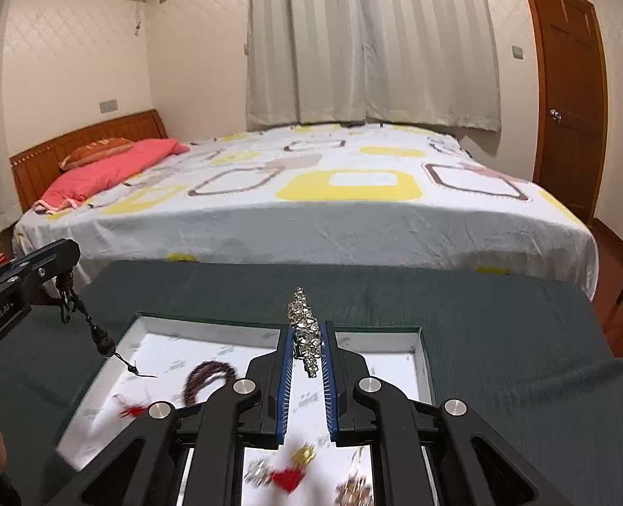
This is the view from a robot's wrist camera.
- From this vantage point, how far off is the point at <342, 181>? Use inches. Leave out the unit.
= 20.5
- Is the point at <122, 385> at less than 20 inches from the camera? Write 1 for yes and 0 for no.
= 1
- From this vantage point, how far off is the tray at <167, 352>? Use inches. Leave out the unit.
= 10.8
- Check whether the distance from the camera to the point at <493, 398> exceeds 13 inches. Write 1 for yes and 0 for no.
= 0
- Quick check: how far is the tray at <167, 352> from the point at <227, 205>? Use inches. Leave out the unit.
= 11.4
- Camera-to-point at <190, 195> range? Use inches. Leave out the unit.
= 23.8
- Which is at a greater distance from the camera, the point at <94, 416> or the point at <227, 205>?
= point at <227, 205>
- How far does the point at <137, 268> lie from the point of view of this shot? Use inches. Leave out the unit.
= 19.3
